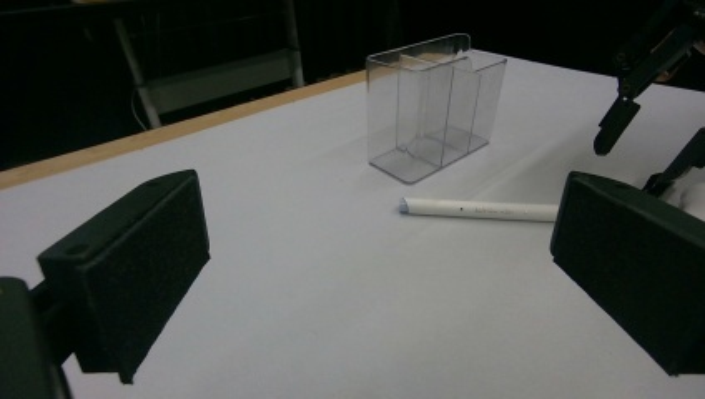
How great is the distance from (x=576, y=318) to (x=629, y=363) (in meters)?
0.03

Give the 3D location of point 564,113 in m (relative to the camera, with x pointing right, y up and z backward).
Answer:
(0.257, 0.105, -0.436)

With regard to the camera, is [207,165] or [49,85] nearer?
[207,165]

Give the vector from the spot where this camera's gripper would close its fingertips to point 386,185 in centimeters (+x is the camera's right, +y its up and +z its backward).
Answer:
(2.1, 1.5, -21.8)

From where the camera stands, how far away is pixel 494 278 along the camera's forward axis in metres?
0.23

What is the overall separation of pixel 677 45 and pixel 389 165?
0.704 ft

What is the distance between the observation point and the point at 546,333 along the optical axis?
200mm

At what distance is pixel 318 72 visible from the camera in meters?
2.61

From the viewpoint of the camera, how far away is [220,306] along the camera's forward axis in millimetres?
226

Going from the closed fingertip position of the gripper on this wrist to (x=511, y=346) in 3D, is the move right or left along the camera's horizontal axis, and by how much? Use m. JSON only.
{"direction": "right", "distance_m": 0.076}

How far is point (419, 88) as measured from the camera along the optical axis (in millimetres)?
276

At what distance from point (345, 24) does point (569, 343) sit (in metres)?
2.70

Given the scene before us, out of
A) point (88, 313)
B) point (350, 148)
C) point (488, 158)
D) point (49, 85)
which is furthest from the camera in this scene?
point (49, 85)

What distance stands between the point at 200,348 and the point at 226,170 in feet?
0.67

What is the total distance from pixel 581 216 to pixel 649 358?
0.17 m

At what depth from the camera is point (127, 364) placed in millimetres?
63

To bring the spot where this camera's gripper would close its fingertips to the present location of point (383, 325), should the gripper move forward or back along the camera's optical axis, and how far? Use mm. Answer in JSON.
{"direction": "forward", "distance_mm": 98}

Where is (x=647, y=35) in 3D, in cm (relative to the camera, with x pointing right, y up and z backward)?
(20.0, 11.2, -24.3)

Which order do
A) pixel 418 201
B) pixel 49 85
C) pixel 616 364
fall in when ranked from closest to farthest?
pixel 616 364 → pixel 418 201 → pixel 49 85

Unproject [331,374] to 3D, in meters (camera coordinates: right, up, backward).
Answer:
(-0.011, -0.091, -0.187)

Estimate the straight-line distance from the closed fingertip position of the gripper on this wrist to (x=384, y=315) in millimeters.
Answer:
124

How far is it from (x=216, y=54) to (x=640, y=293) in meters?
2.28

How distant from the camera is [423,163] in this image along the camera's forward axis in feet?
1.06

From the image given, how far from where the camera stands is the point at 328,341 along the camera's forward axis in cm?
20.2

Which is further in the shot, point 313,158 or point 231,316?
point 313,158

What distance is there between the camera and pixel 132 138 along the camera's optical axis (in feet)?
1.58

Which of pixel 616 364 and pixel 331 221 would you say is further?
pixel 331 221
